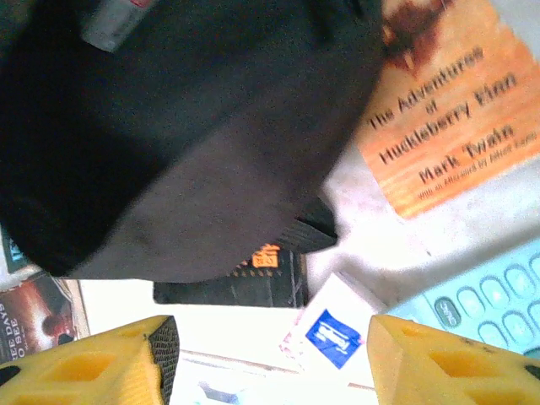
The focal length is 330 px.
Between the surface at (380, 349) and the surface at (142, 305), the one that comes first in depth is the surface at (380, 349).
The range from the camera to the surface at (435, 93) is twenty-one centimetres.
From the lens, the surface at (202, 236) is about nineteen centimetres away.
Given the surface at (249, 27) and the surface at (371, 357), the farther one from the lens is the surface at (249, 27).
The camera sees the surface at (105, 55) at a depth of thirty-two centimetres.
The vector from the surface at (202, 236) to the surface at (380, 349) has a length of thirteen centimetres.
